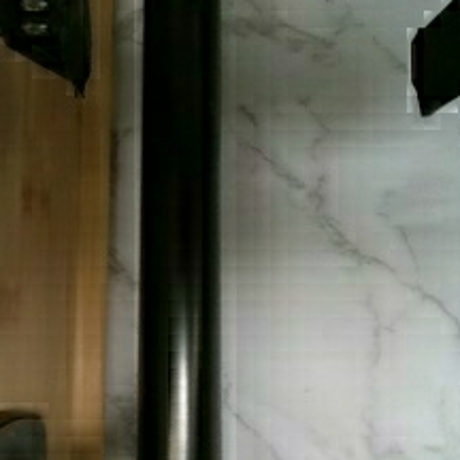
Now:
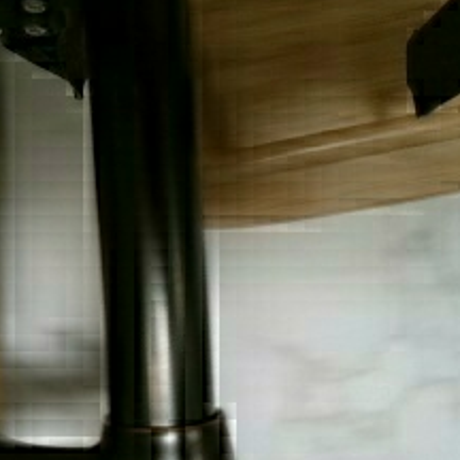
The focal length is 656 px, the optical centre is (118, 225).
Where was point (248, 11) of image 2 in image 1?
out of view
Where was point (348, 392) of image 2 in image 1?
out of view
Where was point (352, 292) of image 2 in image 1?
out of view
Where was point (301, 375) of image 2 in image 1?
out of view
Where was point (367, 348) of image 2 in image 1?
out of view
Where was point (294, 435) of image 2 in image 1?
out of view
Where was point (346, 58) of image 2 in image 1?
out of view
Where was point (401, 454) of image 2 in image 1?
out of view
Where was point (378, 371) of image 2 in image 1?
out of view
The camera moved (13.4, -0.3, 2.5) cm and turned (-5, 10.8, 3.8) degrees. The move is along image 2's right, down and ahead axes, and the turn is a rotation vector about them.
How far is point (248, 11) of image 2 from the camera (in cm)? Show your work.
In image 1: out of view, so can't triangulate
Estimated depth ≈ 19.8 cm
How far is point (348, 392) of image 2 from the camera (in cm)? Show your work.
In image 1: out of view, so can't triangulate
Estimated depth ≈ 20.7 cm
